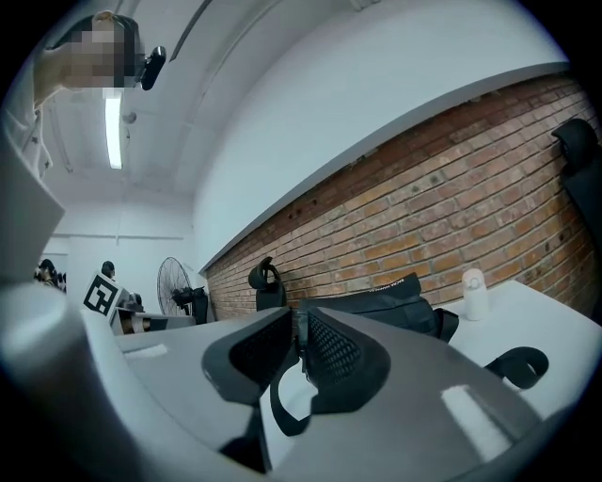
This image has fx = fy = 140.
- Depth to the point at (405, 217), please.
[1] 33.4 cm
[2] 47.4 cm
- 2
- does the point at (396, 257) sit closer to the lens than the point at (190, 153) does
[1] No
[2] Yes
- 2
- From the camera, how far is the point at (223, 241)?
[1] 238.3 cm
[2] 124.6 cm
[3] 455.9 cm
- 2
